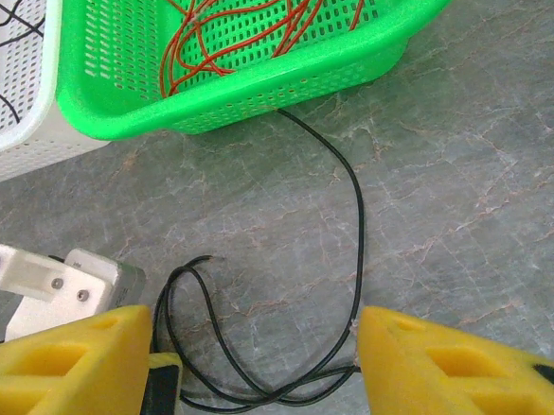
Sorting detections by x ascending, would the green basket located at (x=119, y=25) come before or after an object sitting exactly at the image centre? before
Sharing only one half of the picture, right or left, which half would mostly show the green basket located at (x=119, y=25)? left
